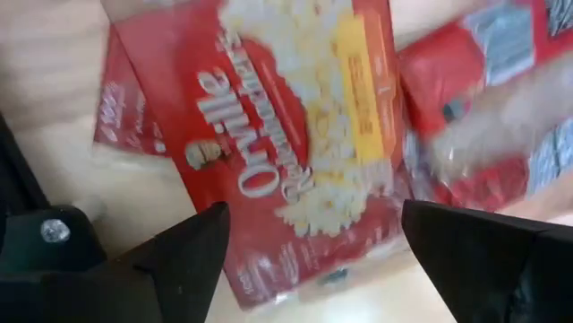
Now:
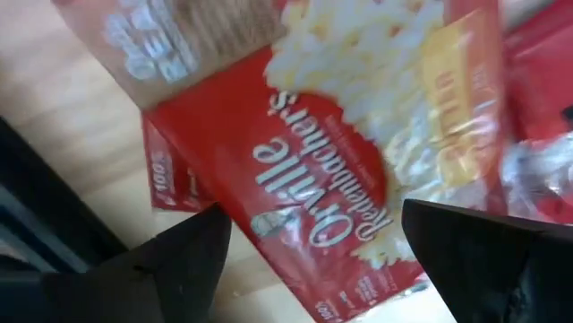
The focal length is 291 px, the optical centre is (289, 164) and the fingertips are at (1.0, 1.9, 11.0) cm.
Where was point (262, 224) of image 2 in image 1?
[197, 155]
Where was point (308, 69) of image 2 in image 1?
[252, 19]
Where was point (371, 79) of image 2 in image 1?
[299, 43]
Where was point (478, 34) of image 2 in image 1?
[376, 30]
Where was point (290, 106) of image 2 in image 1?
[235, 48]
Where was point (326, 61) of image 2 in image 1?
[266, 17]
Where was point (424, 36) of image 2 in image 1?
[339, 20]
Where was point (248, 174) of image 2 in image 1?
[192, 98]
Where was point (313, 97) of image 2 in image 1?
[253, 44]
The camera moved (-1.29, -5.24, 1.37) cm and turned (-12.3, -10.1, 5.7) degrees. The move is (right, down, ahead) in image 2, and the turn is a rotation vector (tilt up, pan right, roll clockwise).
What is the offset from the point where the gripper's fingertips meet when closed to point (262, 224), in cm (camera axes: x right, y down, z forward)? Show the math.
Match in image 1: (197, 155)
Lens distortion: small
Corrected for the turn = (197, 155) rotated by (12.3, 10.1, -5.7) degrees = (246, 99)
Shift in y = 99 - 224 = -125 px
Pixels from centre = 99 - 164 = -65 px
Depth = (focal length * move down - pixels from centre * move ahead) / shift = (291 * (-5.24) - (-65) * 1.37) / (-125) = (-1524.84 - (-89.05)) / (-125) = -1435.79 / (-125) = 11.5 cm
Right of the camera = (x - centre x) * depth / focal length = (262 - 289) * 11.5 / 291 = -1.1 cm
Down from the camera = (y - centre y) * depth / focal length = (224 - 164) * 11.5 / 291 = 2.4 cm
From the fingertips = (right, down, depth) - fingertips = (-1.1, 2.4, 11.5) - (1.0, 1.9, 11.0) = (-2.1, 0.5, 0.5) cm
Between the fingers? maybe
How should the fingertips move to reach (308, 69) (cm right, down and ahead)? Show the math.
Match in image 1: (252, 19)
Lens distortion: small
Corrected for the turn = (252, 19) rotated by (12.3, 10.1, -5.7) degrees = (283, -65)
Shift in y = -65 - 69 = -134 px
Pixels from centre = -65 - 164 = -229 px
Depth = (focal length * move down - pixels from centre * move ahead) / shift = (291 * (-5.24) - (-229) * 1.37) / (-134) = (-1524.84 - (-313.73)) / (-134) = -1211.11 / (-134) = 9.0 cm
Right of the camera = (x - centre x) * depth / focal length = (308 - 289) * 9.0 / 291 = 0.6 cm
Down from the camera = (y - centre y) * depth / focal length = (69 - 164) * 9.0 / 291 = -2.9 cm
From the fingertips = (right, down, depth) - fingertips = (0.6, -2.9, 9.0) - (1.0, 1.9, 11.0) = (-0.4, -4.8, -2.0) cm
Between the fingers? no
